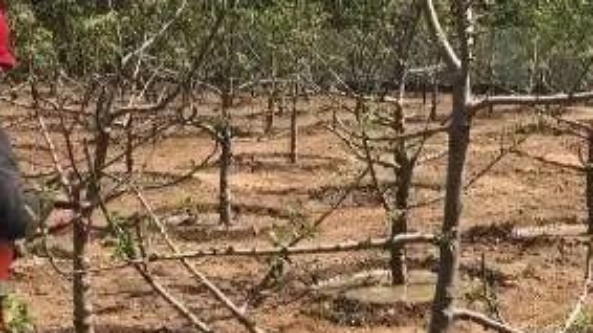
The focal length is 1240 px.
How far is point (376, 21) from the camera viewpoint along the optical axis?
1199 cm

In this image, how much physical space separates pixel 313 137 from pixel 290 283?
12742 mm

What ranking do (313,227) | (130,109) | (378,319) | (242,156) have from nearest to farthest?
(313,227) < (130,109) < (378,319) < (242,156)

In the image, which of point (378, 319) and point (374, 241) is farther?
point (378, 319)

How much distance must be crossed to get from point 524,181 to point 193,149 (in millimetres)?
6855

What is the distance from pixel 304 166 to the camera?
1757 centimetres

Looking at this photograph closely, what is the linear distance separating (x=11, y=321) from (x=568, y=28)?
1131 cm

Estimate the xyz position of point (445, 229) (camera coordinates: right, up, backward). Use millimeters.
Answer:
(417, -176, -3466)

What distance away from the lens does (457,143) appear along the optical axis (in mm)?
3384

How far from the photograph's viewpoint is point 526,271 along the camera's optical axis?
33.7 ft

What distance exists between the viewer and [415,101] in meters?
28.3

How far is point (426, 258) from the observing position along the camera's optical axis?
10.8 m

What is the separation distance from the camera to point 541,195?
48.8ft

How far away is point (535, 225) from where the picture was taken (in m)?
12.5

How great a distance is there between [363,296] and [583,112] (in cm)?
1905

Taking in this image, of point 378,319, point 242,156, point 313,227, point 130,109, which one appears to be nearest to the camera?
point 313,227

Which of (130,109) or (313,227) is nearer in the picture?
(313,227)

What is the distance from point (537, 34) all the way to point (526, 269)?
24.0ft

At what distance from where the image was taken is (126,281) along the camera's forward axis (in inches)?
397

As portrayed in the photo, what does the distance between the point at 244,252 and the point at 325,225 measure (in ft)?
32.1

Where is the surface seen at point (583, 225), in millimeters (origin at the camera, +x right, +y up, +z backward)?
(2899, -591, -12452)

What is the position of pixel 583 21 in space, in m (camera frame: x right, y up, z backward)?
(2.90, 1.46, -12.56)
